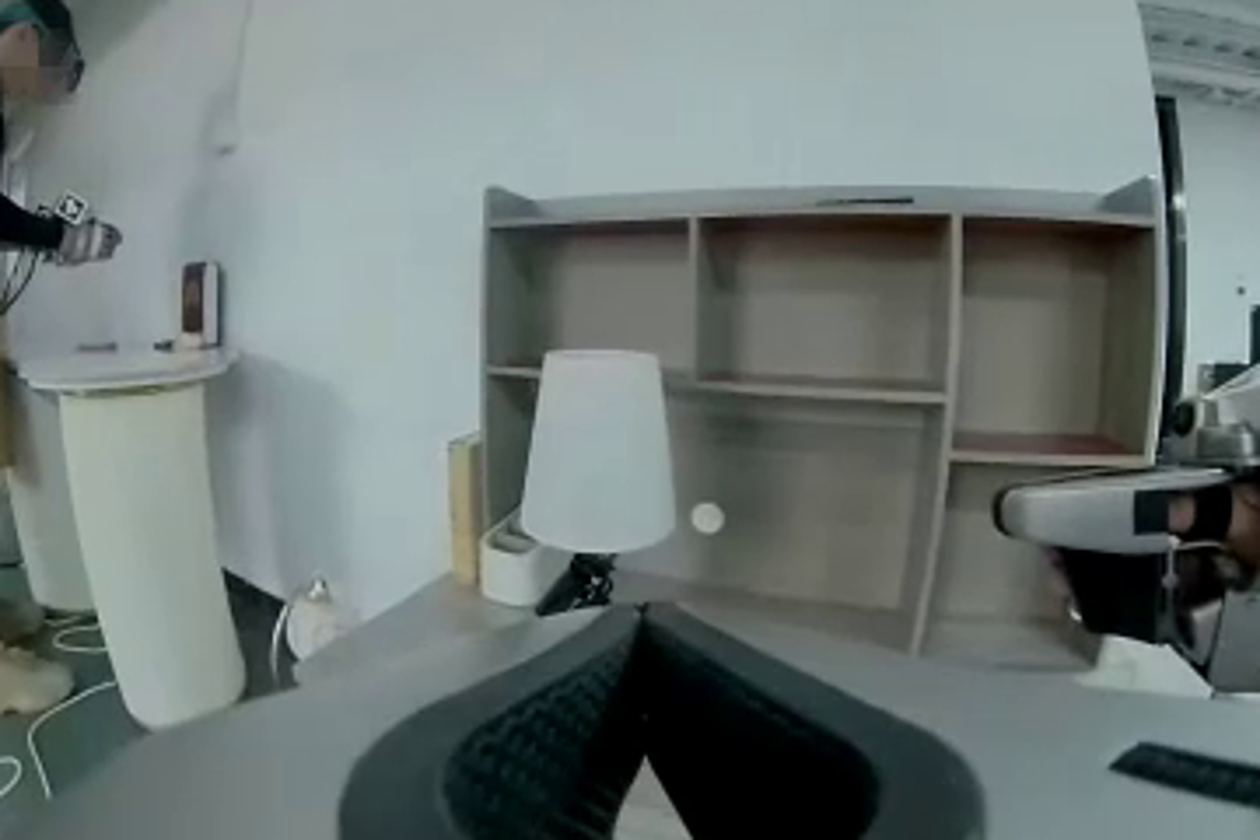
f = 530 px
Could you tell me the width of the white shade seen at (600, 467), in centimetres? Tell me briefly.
About 13.5 cm.

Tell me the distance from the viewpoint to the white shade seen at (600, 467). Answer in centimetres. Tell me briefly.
Estimated at 47.7 cm.

